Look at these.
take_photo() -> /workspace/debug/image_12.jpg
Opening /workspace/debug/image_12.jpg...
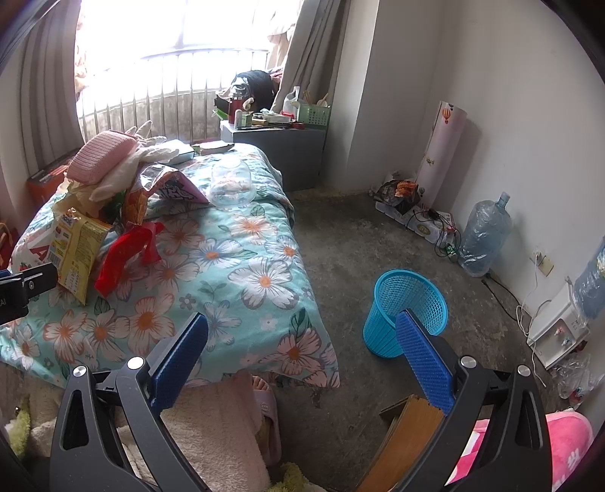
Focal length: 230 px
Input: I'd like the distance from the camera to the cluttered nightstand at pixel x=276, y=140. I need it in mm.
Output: 1176 millimeters
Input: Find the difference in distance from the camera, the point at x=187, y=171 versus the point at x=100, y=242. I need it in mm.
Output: 228 millimeters
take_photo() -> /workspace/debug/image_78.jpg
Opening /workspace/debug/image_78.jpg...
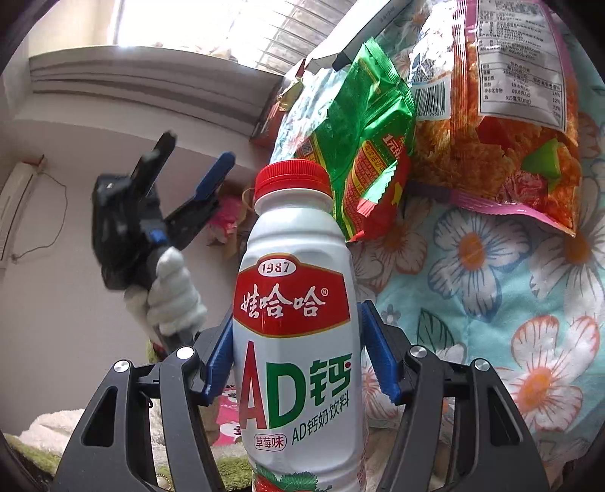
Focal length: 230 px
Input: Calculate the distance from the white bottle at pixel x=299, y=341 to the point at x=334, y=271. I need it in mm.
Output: 31 millimeters
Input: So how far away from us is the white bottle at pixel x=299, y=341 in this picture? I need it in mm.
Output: 79 millimeters
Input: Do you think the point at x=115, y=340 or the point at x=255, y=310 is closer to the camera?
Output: The point at x=255, y=310
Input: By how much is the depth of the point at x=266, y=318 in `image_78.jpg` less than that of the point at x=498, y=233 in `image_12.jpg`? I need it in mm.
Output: 824 millimeters
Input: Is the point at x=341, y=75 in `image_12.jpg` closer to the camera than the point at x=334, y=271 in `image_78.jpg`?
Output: No
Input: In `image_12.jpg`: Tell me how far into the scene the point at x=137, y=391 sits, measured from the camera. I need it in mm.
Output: 50 millimeters
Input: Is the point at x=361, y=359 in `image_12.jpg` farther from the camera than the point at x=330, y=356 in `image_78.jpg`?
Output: Yes
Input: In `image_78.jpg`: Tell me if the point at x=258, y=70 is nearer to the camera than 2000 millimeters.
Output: Yes
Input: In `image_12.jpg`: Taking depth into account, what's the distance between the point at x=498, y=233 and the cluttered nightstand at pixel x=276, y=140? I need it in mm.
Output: 1326 millimeters
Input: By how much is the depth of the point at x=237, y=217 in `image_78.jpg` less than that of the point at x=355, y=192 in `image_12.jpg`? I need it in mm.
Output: 207 millimeters
